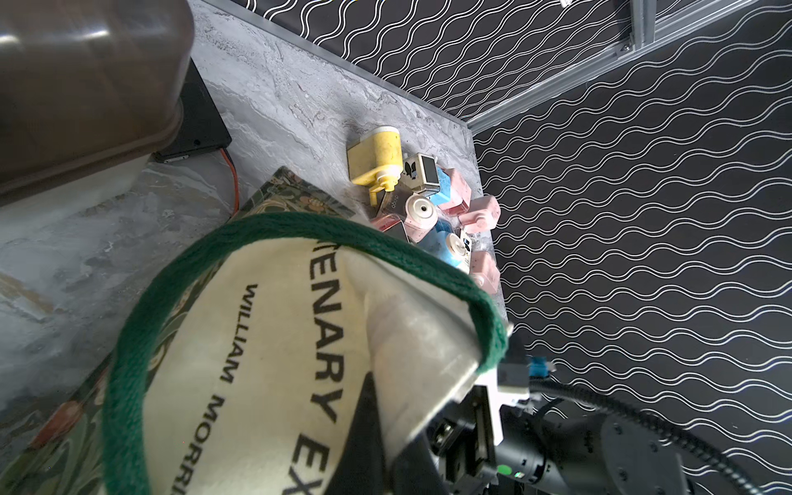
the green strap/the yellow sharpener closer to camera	The green strap.
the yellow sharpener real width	89 mm.
